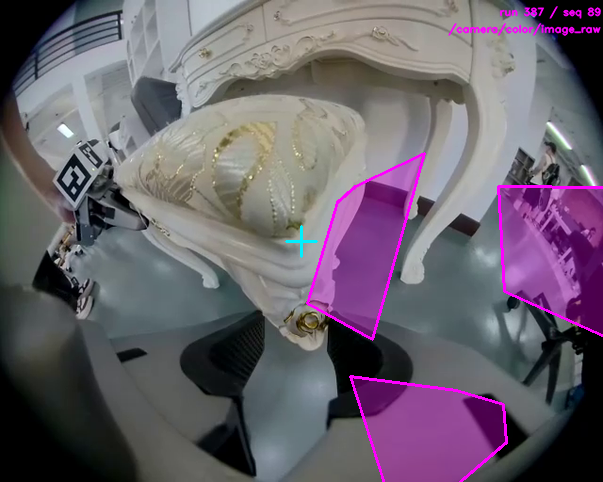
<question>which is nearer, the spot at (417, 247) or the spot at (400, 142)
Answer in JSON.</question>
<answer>{"estimate": "spot at (417, 247)"}</answer>
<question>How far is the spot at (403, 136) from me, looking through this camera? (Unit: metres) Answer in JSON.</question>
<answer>{"estimate_m": 0.456}</answer>
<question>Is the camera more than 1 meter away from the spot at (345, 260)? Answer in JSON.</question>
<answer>{"estimate": false}</answer>
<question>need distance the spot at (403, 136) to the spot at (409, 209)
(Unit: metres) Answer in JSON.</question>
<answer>{"estimate_m": 0.330}</answer>
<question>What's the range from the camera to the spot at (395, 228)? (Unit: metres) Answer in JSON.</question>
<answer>{"estimate_m": 0.571}</answer>
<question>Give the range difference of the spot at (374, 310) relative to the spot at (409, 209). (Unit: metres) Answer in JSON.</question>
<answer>{"estimate_m": -0.207}</answer>
